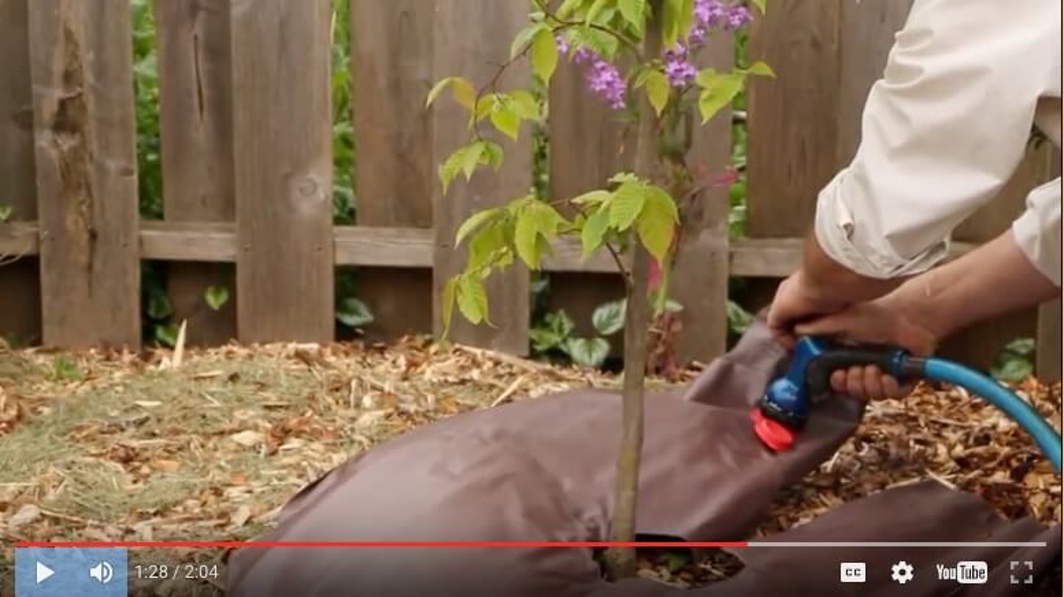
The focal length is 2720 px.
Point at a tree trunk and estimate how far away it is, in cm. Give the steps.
Pixel: (634, 348)
Edges: (618, 578), (655, 3)
Apparent span = sqrt((655 - 618)^2 + (578 - 3)^2) = 576 px
True span ≈ 68.5 cm
Depth = focal length * true span / apparent span = 2720 * 68.5 / 576 = 323.5 cm
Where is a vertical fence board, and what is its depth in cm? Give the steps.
Pixel: (705, 232)
Edges: (697, 358), (719, 34)
Apparent span = sqrt((719 - 697)^2 + (358 - 34)^2) = 325 px
True span ≈ 48.4 cm
Depth = focal length * true span / apparent span = 2720 * 48.4 / 325 = 405.1 cm
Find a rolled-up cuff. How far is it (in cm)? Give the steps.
Pixel: (864, 241)
Edges: (816, 214), (922, 271)
Apparent span = sqrt((922 - 816)^2 + (271 - 214)^2) = 120 px
True span ≈ 12.8 cm
Depth = focal length * true span / apparent span = 2720 * 12.8 / 120 = 290.1 cm
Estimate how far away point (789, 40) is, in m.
4.015
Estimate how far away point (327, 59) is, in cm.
404.6
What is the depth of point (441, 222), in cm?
401.5
